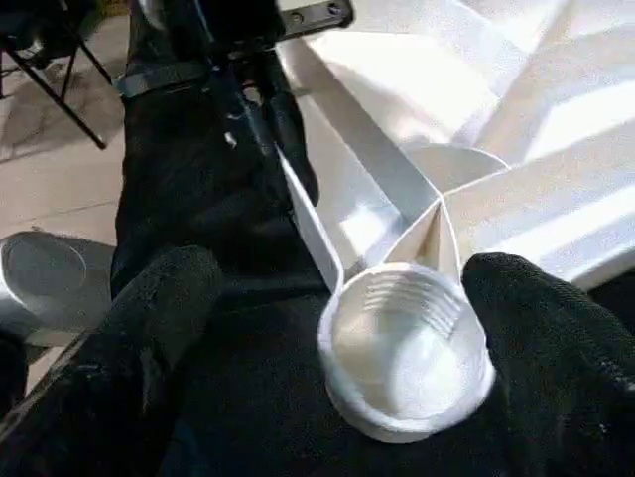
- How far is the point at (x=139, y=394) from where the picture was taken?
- 2.5 inches
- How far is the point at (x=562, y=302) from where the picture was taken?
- 2.8 inches
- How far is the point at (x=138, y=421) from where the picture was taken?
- 2.5 inches
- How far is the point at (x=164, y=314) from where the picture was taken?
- 2.8 inches
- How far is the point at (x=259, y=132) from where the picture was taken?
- 7.6 inches
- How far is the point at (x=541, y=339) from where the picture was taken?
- 2.7 inches
